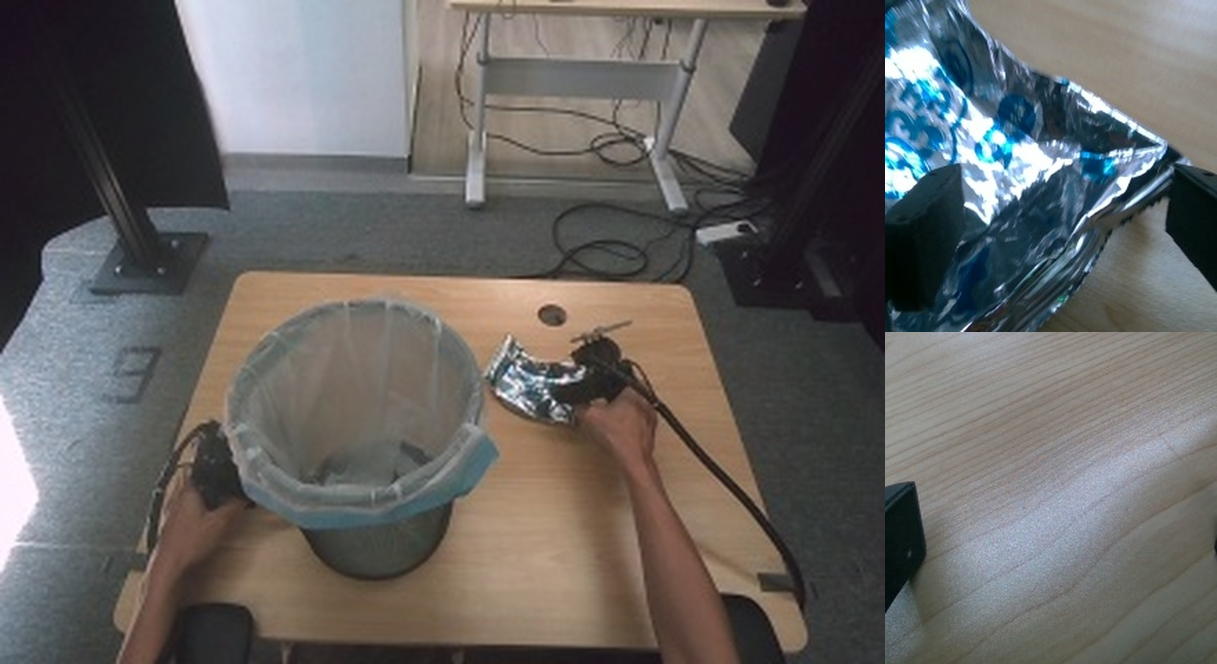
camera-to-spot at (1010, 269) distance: 10.3 centimeters
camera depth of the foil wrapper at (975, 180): 11.5 centimeters
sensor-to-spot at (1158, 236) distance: 11.8 centimeters
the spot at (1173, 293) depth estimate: 11.2 centimeters
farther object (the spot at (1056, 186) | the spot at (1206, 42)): the spot at (1206, 42)
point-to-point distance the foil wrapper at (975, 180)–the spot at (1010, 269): 3.6 centimeters
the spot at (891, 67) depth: 12.6 centimeters
